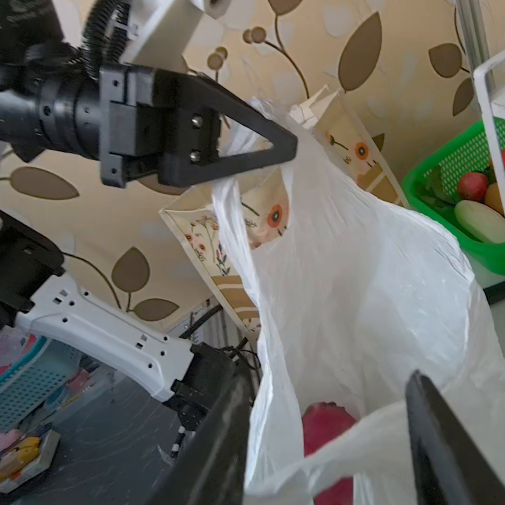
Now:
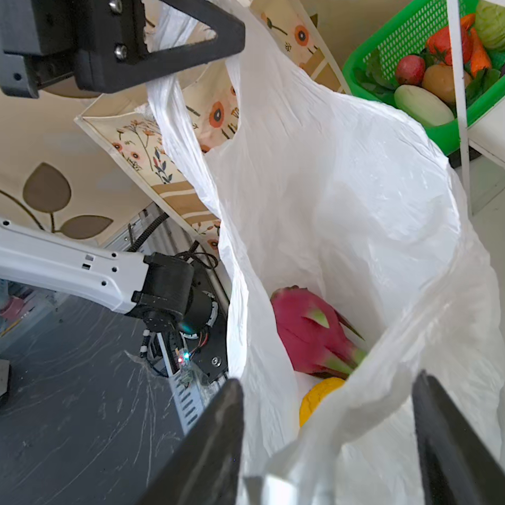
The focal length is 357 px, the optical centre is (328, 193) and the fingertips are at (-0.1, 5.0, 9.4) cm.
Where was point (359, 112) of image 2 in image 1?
[401, 220]
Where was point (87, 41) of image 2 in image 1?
[171, 147]
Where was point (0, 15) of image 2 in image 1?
[113, 126]
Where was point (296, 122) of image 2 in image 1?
[343, 226]
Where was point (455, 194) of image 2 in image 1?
[473, 311]
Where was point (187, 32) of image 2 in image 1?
[250, 142]
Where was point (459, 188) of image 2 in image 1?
[488, 309]
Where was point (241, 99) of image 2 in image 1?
[292, 201]
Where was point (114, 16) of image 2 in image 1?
[195, 129]
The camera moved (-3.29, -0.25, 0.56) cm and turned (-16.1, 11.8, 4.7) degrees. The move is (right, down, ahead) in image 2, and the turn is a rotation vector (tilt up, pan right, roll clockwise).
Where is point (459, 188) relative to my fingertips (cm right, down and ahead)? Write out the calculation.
Match in image 1: (488, 309)
Lens distortion: small
With the camera's turn undone = (488, 309) rotated by (16.1, -11.8, -4.7) degrees = (405, 192)
Parallax in x = 405 - 459 = -54 px
Pixels from centre = 405 - 328 = 77 px
Depth = (focal length × move right - pixels from centre × move ahead) / parallax = (357 × (-3.29) - 77 × 0.56) / (-54) = (-1174.53 - 43.12) / (-54) = -1217.65 / (-54) = 22.5 cm
Right of the camera = (x - centre x) × depth / focal length = (459 - 328) × 22.5 / 357 = 8.3 cm
Down from the camera = (y - centre y) × depth / focal length = (188 - 193) × 22.5 / 357 = -0.3 cm
Offset = (right, down, depth) - fingertips = (8.3, -0.3, 22.5) - (-0.1, 5.0, 9.4) = (8.4, -5.3, 13.1) cm
Between the fingers? no
